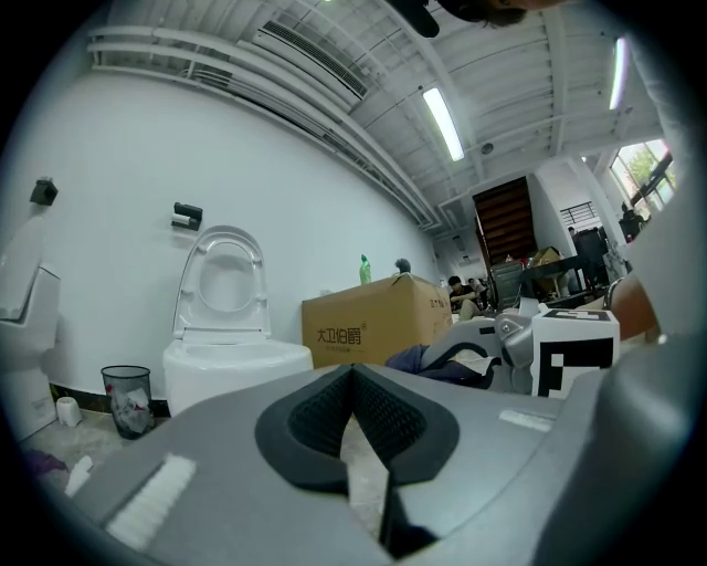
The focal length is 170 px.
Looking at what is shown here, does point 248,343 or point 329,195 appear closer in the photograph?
point 248,343

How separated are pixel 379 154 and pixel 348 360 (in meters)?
2.365

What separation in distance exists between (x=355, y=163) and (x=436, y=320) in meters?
2.228

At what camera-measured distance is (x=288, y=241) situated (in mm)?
1197

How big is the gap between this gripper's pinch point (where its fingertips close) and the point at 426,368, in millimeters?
102

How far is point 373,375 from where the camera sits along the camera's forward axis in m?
0.090

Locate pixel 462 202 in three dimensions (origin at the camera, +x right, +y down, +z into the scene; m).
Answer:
(2.340, -1.748, 3.128)

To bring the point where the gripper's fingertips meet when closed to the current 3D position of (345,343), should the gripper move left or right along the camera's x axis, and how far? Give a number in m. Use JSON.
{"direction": "left", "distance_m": 0.061}

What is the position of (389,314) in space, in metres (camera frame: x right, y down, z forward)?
(0.134, 0.130, 0.656)

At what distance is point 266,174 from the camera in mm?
1144

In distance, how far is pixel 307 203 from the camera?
1.406 meters

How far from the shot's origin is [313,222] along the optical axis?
1409mm

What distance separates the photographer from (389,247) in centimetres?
236.0

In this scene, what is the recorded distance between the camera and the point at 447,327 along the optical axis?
2.598 feet

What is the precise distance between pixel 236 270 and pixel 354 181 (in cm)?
197.3

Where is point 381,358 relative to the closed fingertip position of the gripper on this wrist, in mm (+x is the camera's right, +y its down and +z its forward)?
(97, 262, 538)

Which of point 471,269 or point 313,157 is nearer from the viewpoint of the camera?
point 313,157

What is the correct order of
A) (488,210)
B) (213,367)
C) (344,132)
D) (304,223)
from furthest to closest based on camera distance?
(488,210), (344,132), (304,223), (213,367)

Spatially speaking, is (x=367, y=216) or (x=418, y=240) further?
(x=418, y=240)

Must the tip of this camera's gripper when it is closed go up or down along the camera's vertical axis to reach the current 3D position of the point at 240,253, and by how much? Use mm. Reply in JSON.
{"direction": "up", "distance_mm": 195}

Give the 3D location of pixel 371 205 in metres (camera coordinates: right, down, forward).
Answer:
(0.226, -1.109, 2.277)

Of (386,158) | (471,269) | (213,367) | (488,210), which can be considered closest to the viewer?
(213,367)

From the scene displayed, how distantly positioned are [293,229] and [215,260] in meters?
0.700

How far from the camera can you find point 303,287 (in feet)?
3.955

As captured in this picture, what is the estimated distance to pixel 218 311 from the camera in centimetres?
53.5

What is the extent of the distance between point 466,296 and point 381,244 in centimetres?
169.6

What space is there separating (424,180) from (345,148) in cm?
172.8
